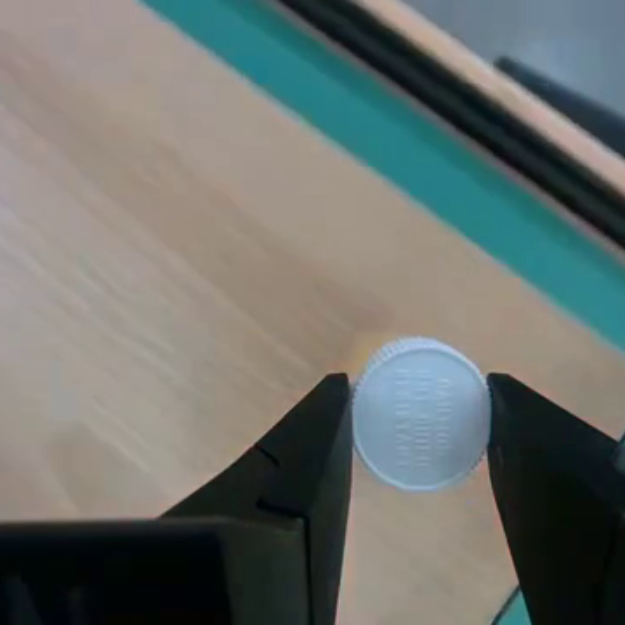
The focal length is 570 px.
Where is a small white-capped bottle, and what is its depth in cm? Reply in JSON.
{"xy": [419, 414], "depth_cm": 10.0}
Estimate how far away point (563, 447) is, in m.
0.076
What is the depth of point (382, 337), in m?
0.173
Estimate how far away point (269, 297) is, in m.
0.174
